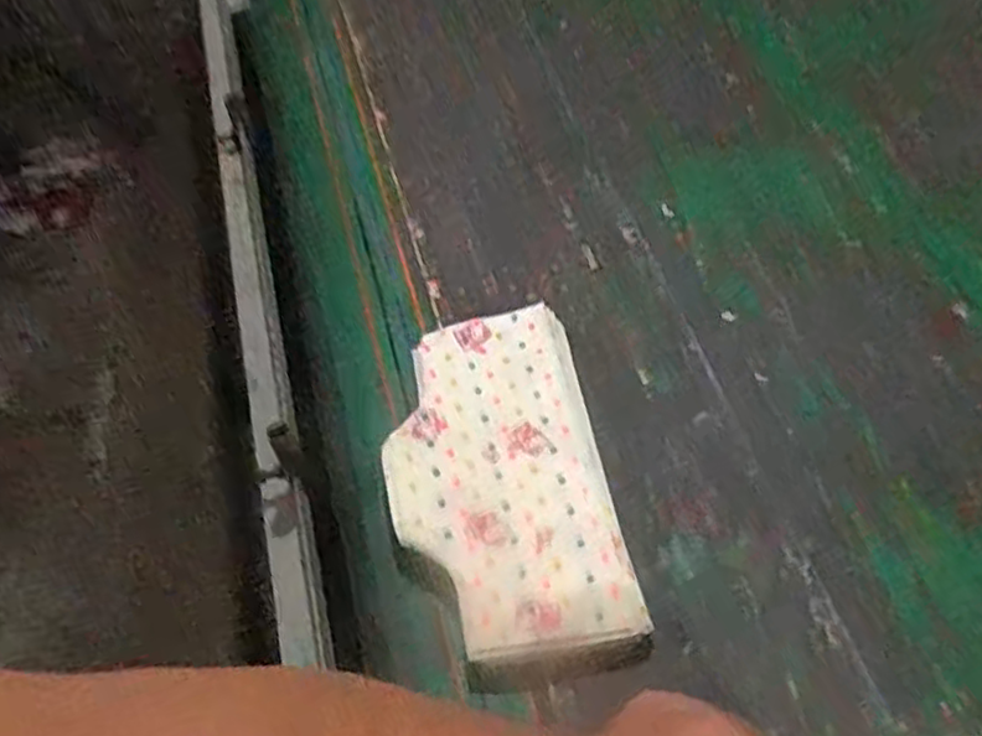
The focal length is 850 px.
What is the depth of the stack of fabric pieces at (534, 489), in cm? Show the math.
Endpoints: (448, 325), (551, 667)
Physical size ≈ 28.7 cm
Apparent size = √((551 - 448)² + (667 - 325)²) = 357 px
Depth = focal length × physical size / apparent size = 850 × 28.7 / 357 = 68.3 cm
